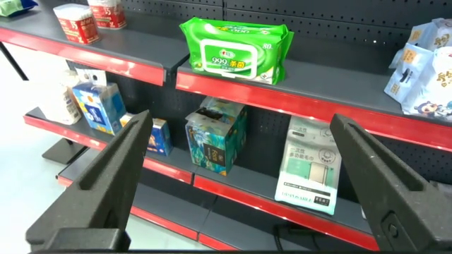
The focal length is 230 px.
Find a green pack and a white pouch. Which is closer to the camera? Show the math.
Green pack: pixel (235, 51), depth: about 43.4 cm
White pouch: pixel (309, 173), depth: about 69.4 cm
Depths: 43.4 < 69.4
Closer to the camera: green pack
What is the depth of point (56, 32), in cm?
68.6
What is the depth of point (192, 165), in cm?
82.4
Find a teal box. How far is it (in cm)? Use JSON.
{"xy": [215, 134], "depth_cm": 67.2}
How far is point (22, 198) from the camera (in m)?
1.547
